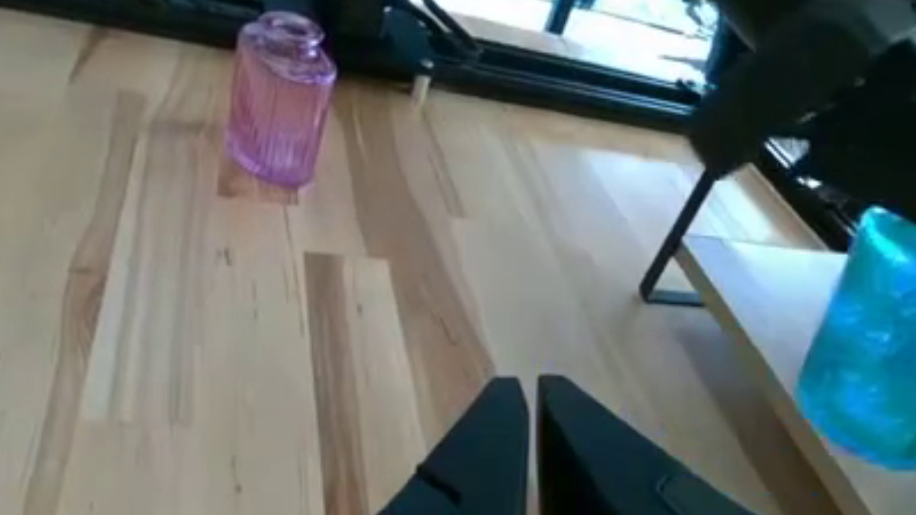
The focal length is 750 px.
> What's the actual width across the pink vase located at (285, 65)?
About 2.1 in
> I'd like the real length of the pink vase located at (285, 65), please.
About 3.6 in
